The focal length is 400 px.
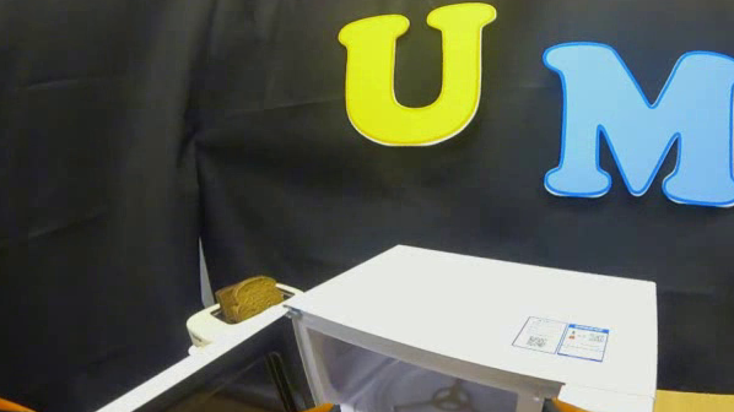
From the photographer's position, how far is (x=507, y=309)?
0.392 m

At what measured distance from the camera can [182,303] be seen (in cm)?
97.0

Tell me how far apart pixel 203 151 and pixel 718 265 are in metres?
1.177

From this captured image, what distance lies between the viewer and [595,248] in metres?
0.543

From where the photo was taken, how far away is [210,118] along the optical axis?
991 millimetres

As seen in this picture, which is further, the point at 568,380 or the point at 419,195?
the point at 419,195

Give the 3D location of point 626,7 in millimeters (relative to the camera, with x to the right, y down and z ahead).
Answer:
(385, -382, 450)

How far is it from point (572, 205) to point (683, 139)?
0.724ft

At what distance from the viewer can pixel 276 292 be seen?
26.07 inches

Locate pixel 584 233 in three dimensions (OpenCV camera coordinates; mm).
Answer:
(343, 44, 551)

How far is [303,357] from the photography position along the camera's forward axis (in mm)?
451

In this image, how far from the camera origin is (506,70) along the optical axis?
58.4 cm

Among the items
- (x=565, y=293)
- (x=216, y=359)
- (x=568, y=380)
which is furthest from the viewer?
(x=565, y=293)

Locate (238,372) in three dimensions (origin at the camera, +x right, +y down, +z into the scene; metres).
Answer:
(-0.143, 0.190, 0.363)

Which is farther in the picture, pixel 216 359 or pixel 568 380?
pixel 216 359

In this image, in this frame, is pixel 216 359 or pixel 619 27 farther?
pixel 619 27

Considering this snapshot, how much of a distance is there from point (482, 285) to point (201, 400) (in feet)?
1.183

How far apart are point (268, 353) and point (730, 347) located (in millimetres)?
722

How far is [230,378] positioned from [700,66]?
30.83 inches

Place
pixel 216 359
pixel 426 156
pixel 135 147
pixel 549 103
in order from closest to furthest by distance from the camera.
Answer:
pixel 216 359
pixel 549 103
pixel 426 156
pixel 135 147

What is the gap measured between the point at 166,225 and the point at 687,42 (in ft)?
3.946

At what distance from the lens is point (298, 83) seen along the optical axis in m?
0.826

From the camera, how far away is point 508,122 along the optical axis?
59.5cm
